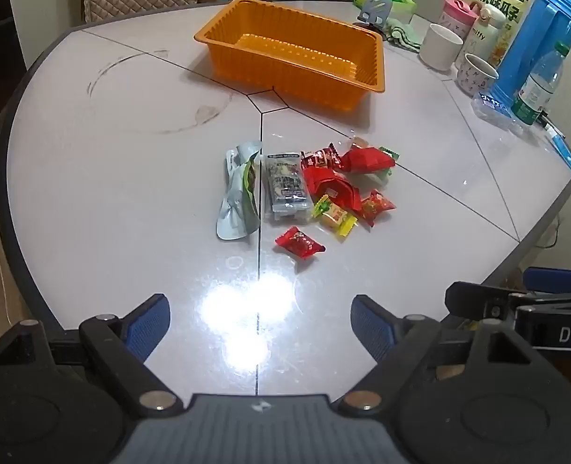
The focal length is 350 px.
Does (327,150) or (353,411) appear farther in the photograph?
(327,150)

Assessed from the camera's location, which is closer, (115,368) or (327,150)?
(115,368)

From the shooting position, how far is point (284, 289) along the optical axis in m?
0.326

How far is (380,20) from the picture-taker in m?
0.645

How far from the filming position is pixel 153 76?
457 millimetres

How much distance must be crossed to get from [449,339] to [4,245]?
385 millimetres

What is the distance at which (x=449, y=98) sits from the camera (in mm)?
603

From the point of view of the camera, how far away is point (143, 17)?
1.833 feet

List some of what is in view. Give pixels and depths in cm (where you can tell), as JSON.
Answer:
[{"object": "small red candy", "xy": [298, 242], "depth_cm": 33.4}, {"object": "green-and-silver pouch", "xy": [239, 192], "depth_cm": 34.4}, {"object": "blue thermos", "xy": [539, 42]}, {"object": "water bottle", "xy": [539, 81]}, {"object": "round white table", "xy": [105, 180], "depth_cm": 34.5}, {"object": "orange tray", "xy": [377, 72], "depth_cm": 45.9}]

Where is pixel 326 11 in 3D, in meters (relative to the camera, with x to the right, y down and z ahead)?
(0.109, -0.534, 0.726)

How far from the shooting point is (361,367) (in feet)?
0.983

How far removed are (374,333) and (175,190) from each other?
296 mm

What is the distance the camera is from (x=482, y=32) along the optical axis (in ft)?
1.969

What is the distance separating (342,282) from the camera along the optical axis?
1.123 ft

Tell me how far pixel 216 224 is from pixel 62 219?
6.49 inches

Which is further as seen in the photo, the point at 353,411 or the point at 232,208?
the point at 232,208

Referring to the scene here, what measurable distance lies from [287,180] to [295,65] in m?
0.174

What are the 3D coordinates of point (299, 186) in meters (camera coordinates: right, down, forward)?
(0.015, -0.048, 0.363)
